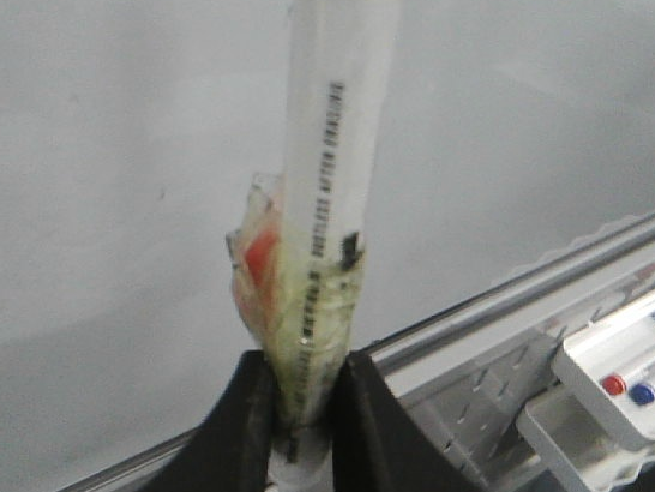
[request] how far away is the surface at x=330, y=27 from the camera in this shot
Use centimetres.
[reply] Around 7.3 centimetres.
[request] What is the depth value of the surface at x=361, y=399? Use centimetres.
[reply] Maybe 9.4 centimetres.
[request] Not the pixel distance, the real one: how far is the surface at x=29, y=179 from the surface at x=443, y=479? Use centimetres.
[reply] 11.3 centimetres or so.
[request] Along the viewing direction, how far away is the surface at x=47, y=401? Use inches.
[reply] The camera is 7.3 inches from the surface at x=47, y=401.
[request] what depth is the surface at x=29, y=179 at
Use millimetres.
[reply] I'd say 136 millimetres.
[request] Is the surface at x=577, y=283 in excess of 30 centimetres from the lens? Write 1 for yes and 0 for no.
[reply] 1
